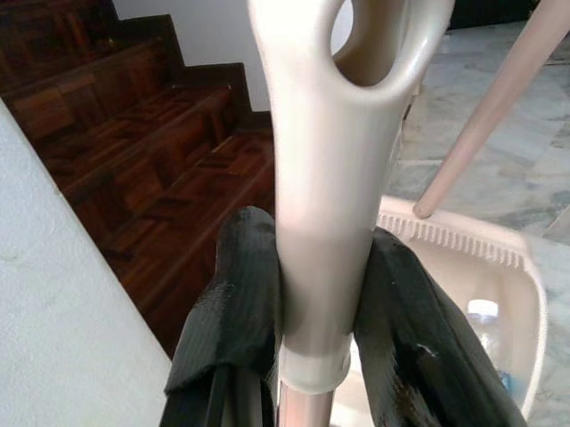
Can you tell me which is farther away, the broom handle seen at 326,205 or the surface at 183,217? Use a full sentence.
Looking at the broom handle seen at 326,205 and the surface at 183,217, the one further back is the surface at 183,217.
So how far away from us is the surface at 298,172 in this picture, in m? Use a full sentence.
The distance from the camera to the surface at 298,172 is 0.064 metres.
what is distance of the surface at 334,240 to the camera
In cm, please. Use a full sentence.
From the viewpoint of this photo, the surface at 334,240 is 7.0 centimetres away.
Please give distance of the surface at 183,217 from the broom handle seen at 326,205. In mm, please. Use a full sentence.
A straight line from the surface at 183,217 to the broom handle seen at 326,205 would be 875 millimetres long.
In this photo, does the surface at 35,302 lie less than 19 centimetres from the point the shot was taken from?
No.
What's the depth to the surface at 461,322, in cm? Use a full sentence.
Measured from the camera, the surface at 461,322 is 6.4 centimetres away.
